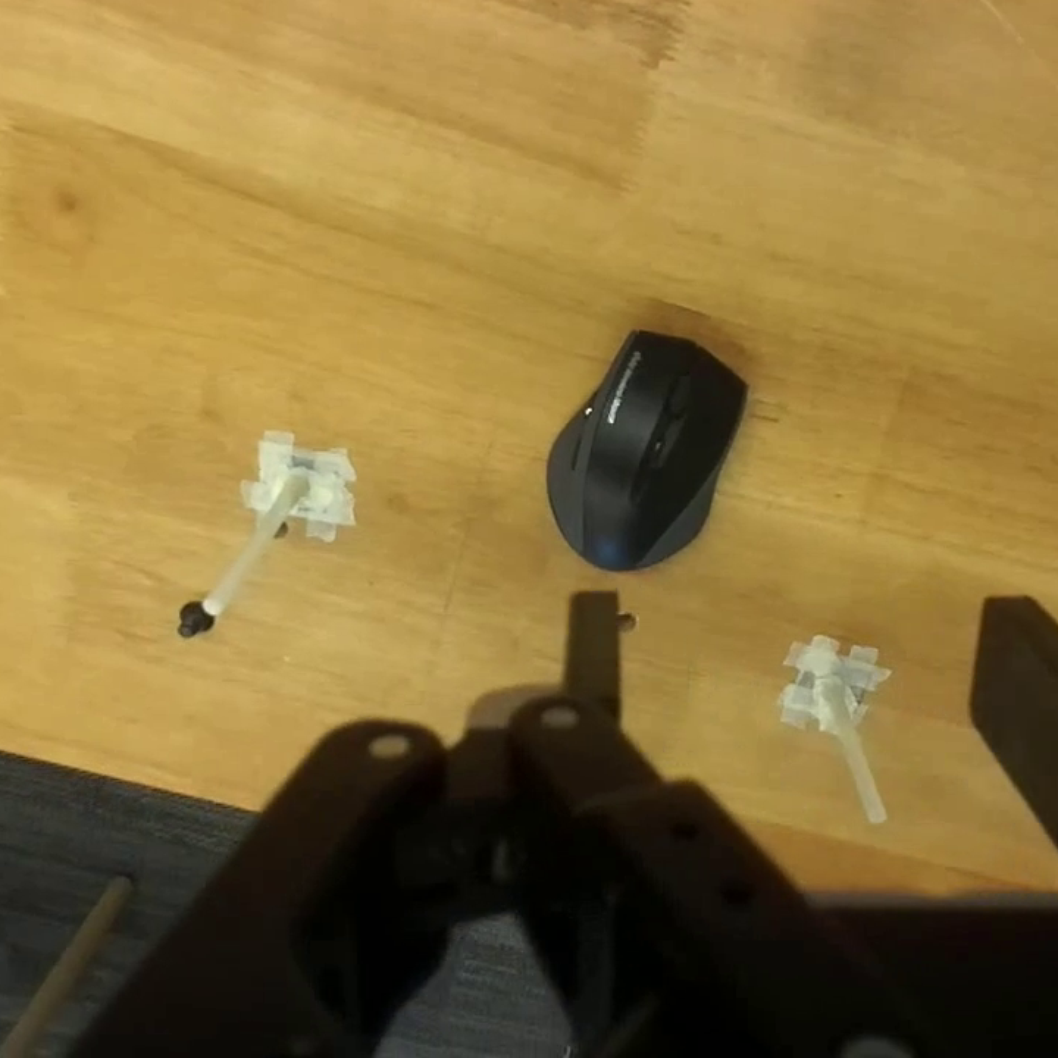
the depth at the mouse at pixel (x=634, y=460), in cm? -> 41.9 centimeters
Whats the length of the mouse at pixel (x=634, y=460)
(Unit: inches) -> 3.8 inches
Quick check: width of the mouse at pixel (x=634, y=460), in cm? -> 6.5 centimeters
